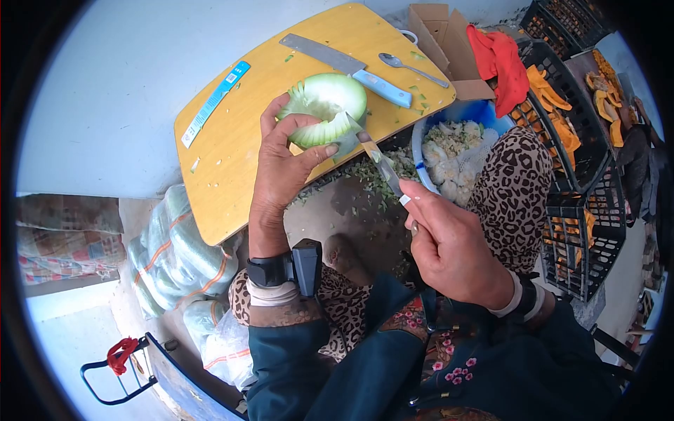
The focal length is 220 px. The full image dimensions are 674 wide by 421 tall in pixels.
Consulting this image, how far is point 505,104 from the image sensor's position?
367 millimetres

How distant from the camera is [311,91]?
263mm

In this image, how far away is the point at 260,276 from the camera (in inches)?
8.90

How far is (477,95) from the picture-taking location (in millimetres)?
402

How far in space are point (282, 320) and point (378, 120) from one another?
0.34 meters

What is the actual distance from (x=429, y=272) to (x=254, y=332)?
22.0cm

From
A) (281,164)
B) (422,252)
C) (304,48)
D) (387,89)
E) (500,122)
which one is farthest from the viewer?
(500,122)

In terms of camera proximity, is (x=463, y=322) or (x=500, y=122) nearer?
(x=463, y=322)

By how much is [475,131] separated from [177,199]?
3.066 feet

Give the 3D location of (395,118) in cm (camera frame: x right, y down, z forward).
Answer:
(8.6, -16.9, 33.8)

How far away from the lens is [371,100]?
0.34 metres

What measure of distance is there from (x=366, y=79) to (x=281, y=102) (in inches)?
6.80

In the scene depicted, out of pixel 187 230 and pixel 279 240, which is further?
pixel 187 230

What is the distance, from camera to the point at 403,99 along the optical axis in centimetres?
31.2

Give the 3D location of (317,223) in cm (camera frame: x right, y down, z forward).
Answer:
(-8.6, 2.2, 66.9)

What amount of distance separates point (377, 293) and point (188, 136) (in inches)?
21.75

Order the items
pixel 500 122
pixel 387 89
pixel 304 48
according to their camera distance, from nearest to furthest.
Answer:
pixel 387 89 → pixel 304 48 → pixel 500 122

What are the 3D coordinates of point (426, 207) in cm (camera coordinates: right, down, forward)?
(6.9, -0.8, 17.5)

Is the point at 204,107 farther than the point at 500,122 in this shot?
No

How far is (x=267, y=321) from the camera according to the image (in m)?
0.23

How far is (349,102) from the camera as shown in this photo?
24.6cm

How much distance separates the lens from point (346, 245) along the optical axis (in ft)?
2.05

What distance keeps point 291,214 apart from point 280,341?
19.39 inches
